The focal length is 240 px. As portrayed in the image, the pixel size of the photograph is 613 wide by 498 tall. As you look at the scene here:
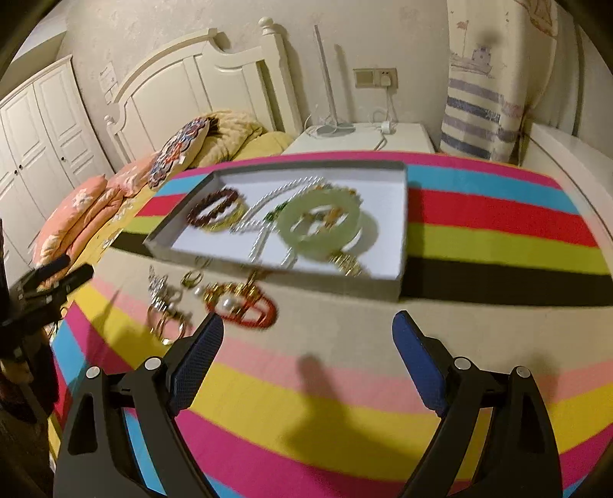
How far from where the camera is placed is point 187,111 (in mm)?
994

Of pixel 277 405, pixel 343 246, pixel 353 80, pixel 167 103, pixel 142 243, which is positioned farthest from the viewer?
pixel 167 103

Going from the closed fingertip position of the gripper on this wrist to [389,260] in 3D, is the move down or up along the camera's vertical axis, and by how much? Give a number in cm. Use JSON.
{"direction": "up", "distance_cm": 3.0}

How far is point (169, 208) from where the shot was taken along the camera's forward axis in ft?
1.197

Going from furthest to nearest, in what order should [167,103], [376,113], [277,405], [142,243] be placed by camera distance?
[167,103], [376,113], [142,243], [277,405]

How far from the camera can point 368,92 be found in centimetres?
77.6

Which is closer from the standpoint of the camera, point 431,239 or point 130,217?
point 431,239

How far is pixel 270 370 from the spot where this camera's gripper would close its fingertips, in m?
0.057

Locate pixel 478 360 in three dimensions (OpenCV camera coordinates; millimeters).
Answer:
(116, 73, 118)

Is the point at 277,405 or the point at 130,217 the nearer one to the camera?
the point at 277,405

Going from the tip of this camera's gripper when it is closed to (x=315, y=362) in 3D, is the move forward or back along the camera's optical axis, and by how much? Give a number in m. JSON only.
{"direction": "forward", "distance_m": 0.019}

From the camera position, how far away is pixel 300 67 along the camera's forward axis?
2.513 feet

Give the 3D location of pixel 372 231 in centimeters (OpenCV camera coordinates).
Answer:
(6.1, -2.1, 21.7)

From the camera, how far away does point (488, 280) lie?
6.10 inches

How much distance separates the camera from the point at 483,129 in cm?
45.0

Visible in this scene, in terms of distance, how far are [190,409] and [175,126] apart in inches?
57.46

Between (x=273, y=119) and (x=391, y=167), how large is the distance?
2.983 ft

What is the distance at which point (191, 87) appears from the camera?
2.864 feet

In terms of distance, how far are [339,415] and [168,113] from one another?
1.535 metres

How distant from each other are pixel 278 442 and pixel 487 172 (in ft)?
1.284

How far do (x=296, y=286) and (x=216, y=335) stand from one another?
0.312 ft

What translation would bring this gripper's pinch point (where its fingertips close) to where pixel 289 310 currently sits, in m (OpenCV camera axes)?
(-0.016, 0.008, 0.051)

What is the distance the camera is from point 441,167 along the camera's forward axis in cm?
27.9

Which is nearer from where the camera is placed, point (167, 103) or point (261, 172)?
point (261, 172)

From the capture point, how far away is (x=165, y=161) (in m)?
0.740

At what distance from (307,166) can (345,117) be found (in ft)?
2.567

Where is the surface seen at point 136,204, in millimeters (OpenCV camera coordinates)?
(-810, -229, 885)
